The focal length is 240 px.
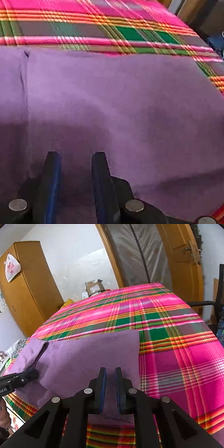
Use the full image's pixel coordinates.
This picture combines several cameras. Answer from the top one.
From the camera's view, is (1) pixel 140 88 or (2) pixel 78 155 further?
(1) pixel 140 88

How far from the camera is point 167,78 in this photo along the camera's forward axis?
0.237 m

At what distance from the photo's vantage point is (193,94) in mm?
235

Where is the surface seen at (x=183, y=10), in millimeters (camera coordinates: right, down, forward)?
(391, -524, 1131)

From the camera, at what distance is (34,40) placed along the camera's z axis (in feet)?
0.740

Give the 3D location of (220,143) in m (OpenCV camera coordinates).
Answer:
(0.100, 0.029, 0.200)

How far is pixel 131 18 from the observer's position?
365 millimetres

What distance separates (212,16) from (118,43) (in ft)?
2.516

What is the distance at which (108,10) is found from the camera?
0.356 meters

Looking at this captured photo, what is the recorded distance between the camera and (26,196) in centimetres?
9.1

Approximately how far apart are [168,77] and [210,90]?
57mm

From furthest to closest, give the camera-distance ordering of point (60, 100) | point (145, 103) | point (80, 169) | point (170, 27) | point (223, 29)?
point (223, 29)
point (170, 27)
point (145, 103)
point (60, 100)
point (80, 169)

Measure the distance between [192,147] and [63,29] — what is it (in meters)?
0.190

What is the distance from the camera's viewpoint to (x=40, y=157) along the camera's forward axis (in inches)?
5.20

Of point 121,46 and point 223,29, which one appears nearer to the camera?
point 121,46

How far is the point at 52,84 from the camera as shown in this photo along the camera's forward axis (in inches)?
6.68

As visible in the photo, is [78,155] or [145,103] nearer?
[78,155]

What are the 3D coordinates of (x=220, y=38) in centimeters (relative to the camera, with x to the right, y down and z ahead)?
(40.2, -25.7, 77.4)

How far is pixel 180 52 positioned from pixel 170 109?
6.71 inches

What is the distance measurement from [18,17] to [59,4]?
84 millimetres

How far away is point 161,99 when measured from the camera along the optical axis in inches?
8.43

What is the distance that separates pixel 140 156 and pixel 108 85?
6.7cm

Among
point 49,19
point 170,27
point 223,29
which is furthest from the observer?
point 223,29
